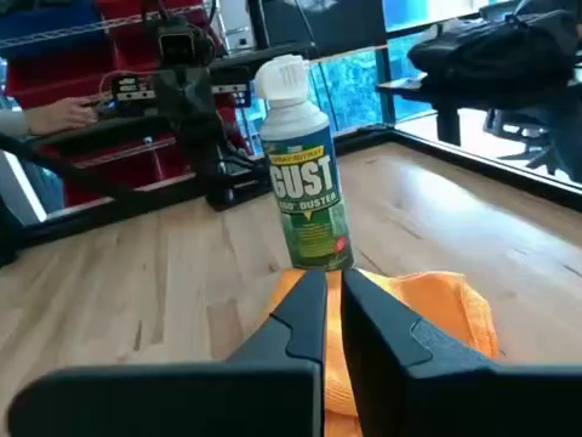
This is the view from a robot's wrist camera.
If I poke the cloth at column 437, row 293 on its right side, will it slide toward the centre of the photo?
yes

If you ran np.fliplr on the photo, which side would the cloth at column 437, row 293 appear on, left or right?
left

